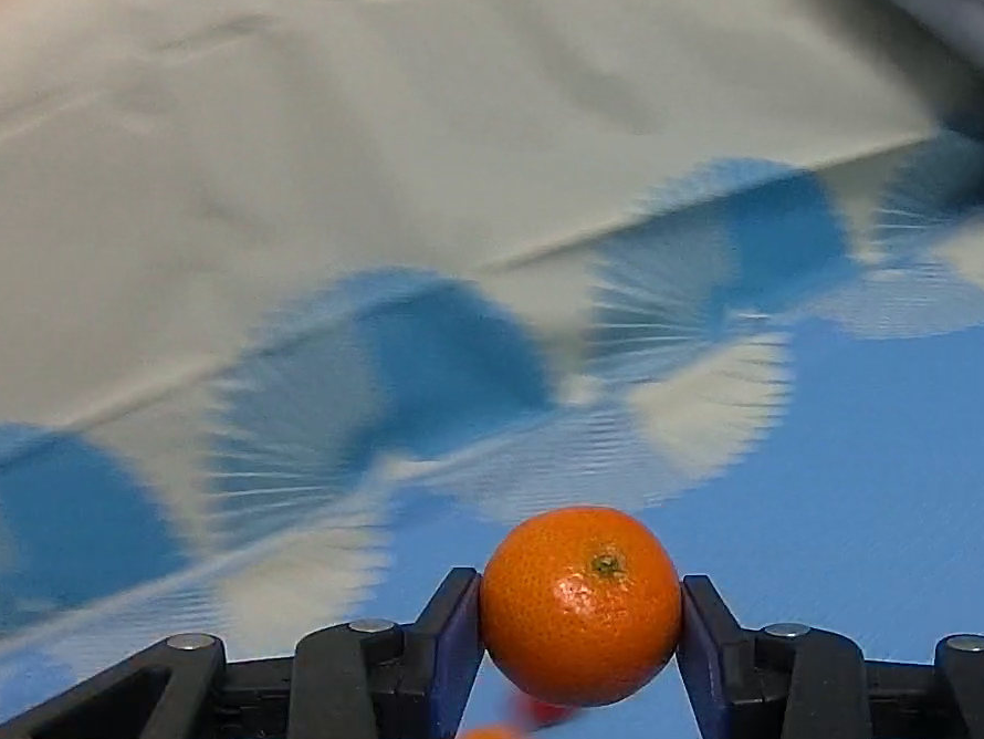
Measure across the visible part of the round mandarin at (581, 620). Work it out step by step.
Real size ≈ 3.1 cm
Edges: (575, 506), (586, 706)
Size in the image = √((586 - 575)² + (706 - 506)²) = 200 px
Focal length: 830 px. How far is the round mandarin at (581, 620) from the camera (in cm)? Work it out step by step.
Distance from the camera = focal length · real size / size in the image = 830 · 3.1 / 200 = 12.9 cm
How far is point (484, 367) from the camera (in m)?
0.59
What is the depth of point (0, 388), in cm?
47.4
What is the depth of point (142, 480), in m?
0.52
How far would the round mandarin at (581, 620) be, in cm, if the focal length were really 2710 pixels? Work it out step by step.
Distance from the camera = focal length · real size / size in the image = 2710 · 3.1 / 200 = 42.0 cm
